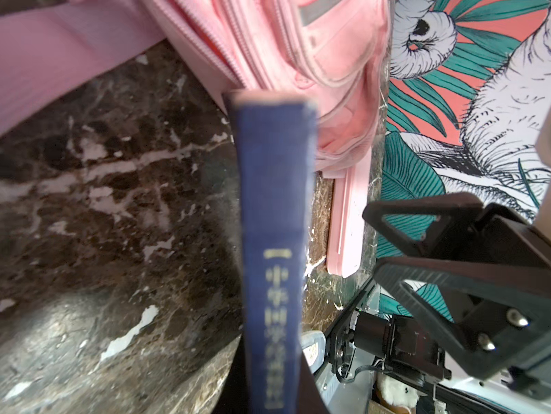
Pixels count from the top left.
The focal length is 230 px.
Taking depth into account, what's the distance between the spot at (41, 245) and the flat pink pencil case located at (347, 222) in cm? Tell me briefly.

Looks like 31.3 cm.

Distance of the flat pink pencil case located at (347, 222) from the lens in cm? Tell me briefly.

Maybe 33.5 cm.

So how far away from us is the spot at (165, 43) in this picture in cm? Tell me briefly.

Approximately 12.4 cm.

depth from camera for the spot at (41, 245)
Give it in cm. Tell me briefly.

Roughly 9.2 cm from the viewpoint.

How far back from the lens is the spot at (355, 144) in cm? Tell me briefly.

22.4 cm or so.

